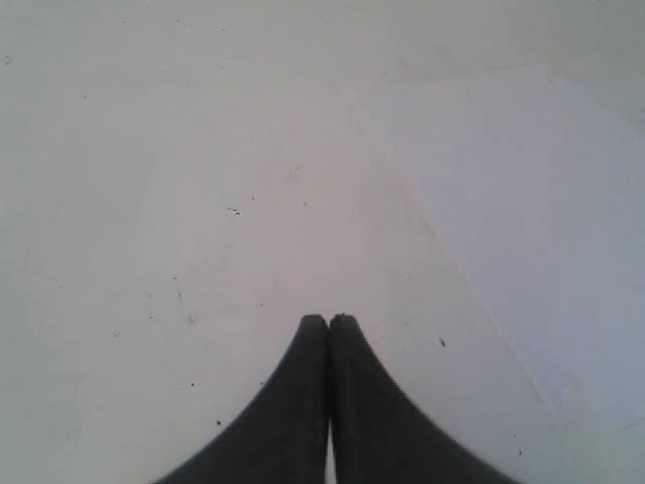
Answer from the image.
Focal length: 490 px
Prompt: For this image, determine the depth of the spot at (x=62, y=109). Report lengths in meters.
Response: The spot at (x=62, y=109) lies at roughly 0.373 m from the camera.

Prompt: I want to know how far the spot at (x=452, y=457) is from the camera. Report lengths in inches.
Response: The spot at (x=452, y=457) has a depth from the camera of 2.6 in.

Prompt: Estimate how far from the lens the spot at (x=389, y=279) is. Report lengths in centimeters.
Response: The z-distance from the camera to the spot at (x=389, y=279) is 28.0 cm.

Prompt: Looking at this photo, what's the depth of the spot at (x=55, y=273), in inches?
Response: Relative to the camera, the spot at (x=55, y=273) sits at a depth of 10.6 in.

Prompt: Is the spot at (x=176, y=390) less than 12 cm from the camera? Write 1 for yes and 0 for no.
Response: 0

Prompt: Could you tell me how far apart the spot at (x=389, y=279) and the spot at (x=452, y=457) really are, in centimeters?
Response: Between the spot at (x=389, y=279) and the spot at (x=452, y=457), the distance is 21.6 cm.

